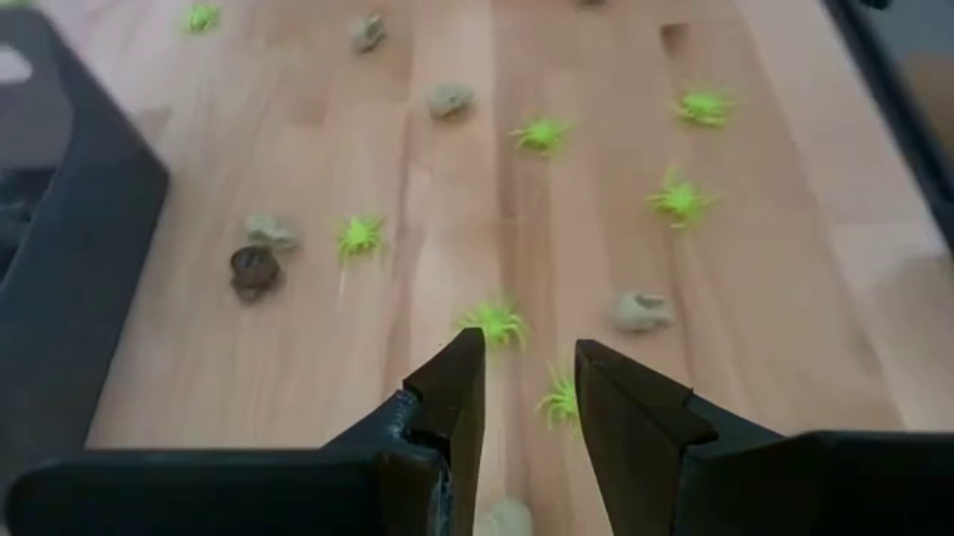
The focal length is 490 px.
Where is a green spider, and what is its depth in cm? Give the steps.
Pixel: (680, 201)
Endpoints: (662, 189), (698, 216)
Size in the image = sqrt((698 - 662)**2 + (216 - 189)**2) = 45 px
Physical size ~ 2.0 cm
Depth = focal length * physical size / size in the image = 490 * 2.0 / 45 = 21.8 cm
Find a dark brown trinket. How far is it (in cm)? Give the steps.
Pixel: (257, 270)
Endpoints: (231, 285), (273, 257)
Size in the image = sqrt((273 - 231)**2 + (285 - 257)**2) = 50 px
Physical size ~ 2.1 cm
Depth = focal length * physical size / size in the image = 490 * 2.1 / 50 = 20.6 cm
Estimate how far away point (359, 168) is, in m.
0.244
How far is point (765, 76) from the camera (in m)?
0.248
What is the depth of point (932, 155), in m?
0.218
